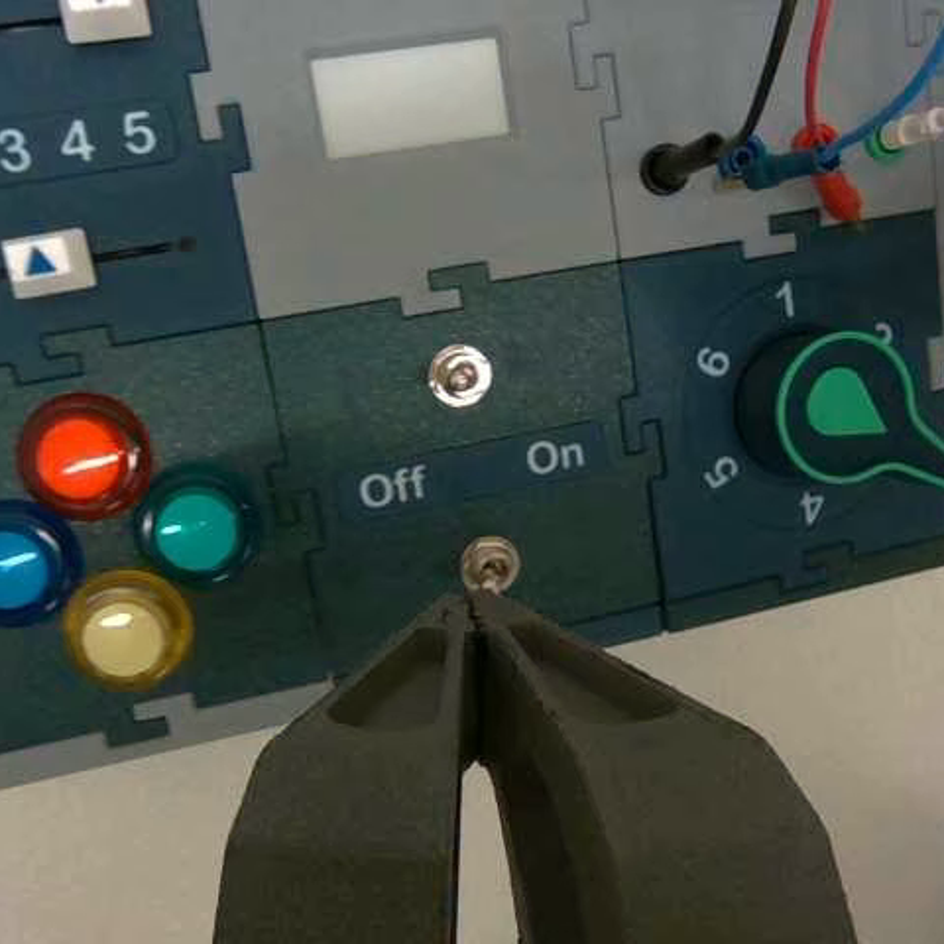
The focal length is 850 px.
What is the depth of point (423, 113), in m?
0.216
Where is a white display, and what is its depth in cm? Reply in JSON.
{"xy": [410, 95], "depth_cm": 21.5}
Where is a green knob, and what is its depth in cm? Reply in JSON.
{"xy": [842, 412], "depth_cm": 22.6}
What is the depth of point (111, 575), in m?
0.219
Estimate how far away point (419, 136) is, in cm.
21.7
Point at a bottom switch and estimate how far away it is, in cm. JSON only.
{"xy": [486, 567], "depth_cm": 23.7}
